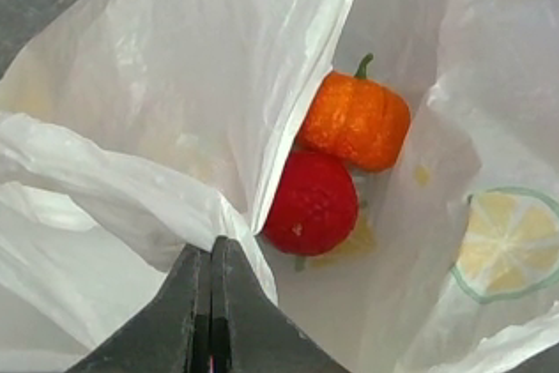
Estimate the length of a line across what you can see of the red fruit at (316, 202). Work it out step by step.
Actual span ≈ 6.2 cm
Edge pixels: (299, 255), (332, 158)
Span in the image = sqrt((332 - 299)^2 + (255 - 158)^2) = 102 px
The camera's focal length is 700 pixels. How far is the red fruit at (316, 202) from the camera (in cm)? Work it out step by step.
Distance from the camera = focal length * actual span / span in the image = 700 * 6.2 / 102 = 42.5 cm
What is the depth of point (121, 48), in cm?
31.9
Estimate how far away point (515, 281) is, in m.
0.307
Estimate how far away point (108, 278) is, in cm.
19.6
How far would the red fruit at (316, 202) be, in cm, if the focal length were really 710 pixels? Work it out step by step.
Distance from the camera = focal length * actual span / span in the image = 710 * 6.2 / 102 = 43.2 cm
